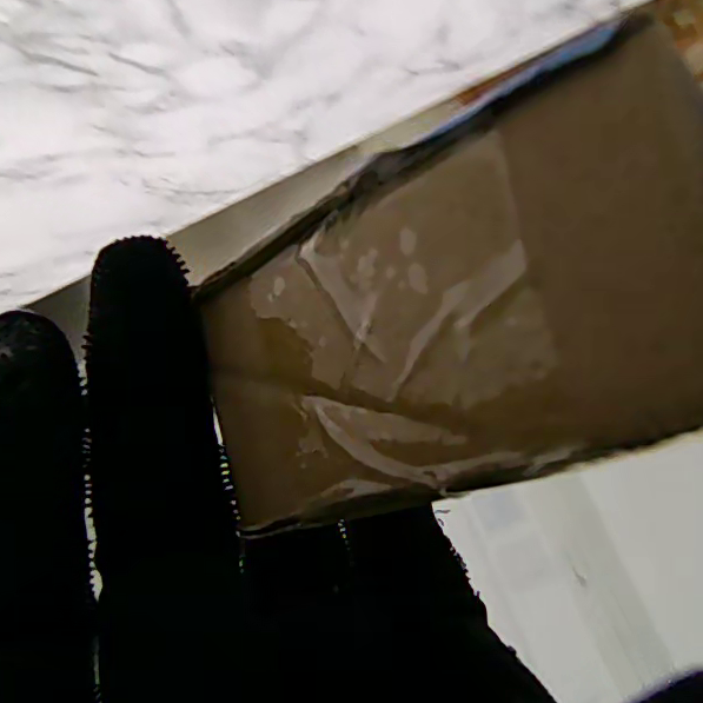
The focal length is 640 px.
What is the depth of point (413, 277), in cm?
8.1
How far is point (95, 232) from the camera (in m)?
0.436
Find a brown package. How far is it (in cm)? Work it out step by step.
Position in the image: (498, 324)
Endpoints: (434, 137), (527, 477)
Size in pixels = sqrt((527 - 434)^2 + (477 - 137)^2) = 352 px
Real size ≈ 4.3 cm
Distance = focal length * real size / size in pixels = 640 * 4.3 / 352 = 7.8 cm
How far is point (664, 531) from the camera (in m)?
0.581
